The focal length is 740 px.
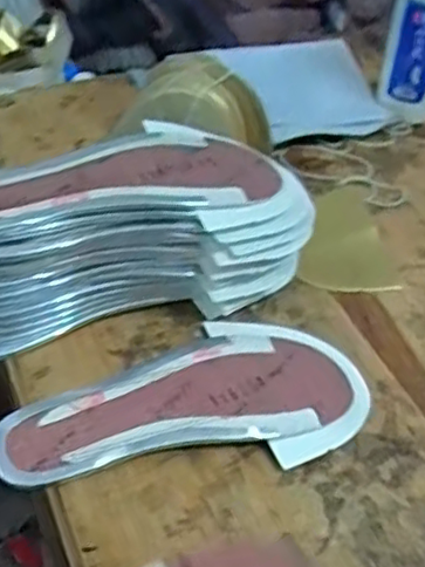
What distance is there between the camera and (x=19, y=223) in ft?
1.506

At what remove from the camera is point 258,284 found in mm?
523

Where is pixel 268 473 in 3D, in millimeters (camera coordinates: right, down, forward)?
(34, 116, 454)

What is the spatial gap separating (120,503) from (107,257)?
0.513 ft

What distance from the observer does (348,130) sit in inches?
27.62

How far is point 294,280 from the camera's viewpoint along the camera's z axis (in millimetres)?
563

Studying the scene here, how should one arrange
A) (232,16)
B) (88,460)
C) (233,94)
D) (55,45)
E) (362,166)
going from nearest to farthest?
(88,460)
(233,94)
(362,166)
(55,45)
(232,16)

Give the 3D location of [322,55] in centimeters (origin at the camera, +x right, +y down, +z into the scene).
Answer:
(11.3, -23.5, 77.3)

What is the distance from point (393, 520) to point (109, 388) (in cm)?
19.2

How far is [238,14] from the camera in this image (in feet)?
5.692

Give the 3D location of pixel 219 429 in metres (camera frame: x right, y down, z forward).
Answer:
(0.004, 0.090, 0.460)

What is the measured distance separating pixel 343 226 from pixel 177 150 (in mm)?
173

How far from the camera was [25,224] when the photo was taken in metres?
0.460

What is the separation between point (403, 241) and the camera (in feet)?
1.997

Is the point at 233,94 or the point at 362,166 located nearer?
the point at 233,94

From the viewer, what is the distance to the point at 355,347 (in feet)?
1.742

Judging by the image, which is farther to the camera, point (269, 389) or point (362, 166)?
point (362, 166)

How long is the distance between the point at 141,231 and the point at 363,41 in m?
0.483

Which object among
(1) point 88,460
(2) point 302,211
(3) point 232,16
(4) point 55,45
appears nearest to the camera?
(1) point 88,460

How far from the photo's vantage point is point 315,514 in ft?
1.434

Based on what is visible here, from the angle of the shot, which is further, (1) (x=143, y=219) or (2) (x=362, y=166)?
(2) (x=362, y=166)

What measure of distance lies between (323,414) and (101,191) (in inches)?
7.88

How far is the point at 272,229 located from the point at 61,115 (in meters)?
0.317
